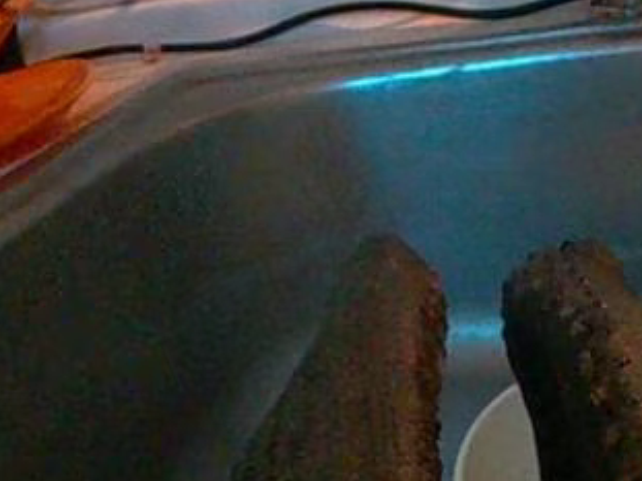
Input: Pick the farther one: the spot at <583, 397> or the spot at <137, 7>.
Output: the spot at <137, 7>
Input: Pick the farther one: the spot at <399, 23> or the spot at <589, 455>.
Output: the spot at <399, 23>
Input: Pick the farther one: the spot at <409, 298> or the spot at <9, 281>.
Output: the spot at <9, 281>
Input: What is the depth value of the spot at <122, 321>?
Output: 0.372 m
Input: Measure the spot at <409, 298> to the spot at <399, 23>, straight line.
Output: 0.435 m
Input: Estimate the distance that separates the spot at <583, 397> and the spot at <122, 321>.
Output: 0.320 m
Input: Distance, the spot at <589, 455> to the spot at <137, 7>?
Output: 0.539 m
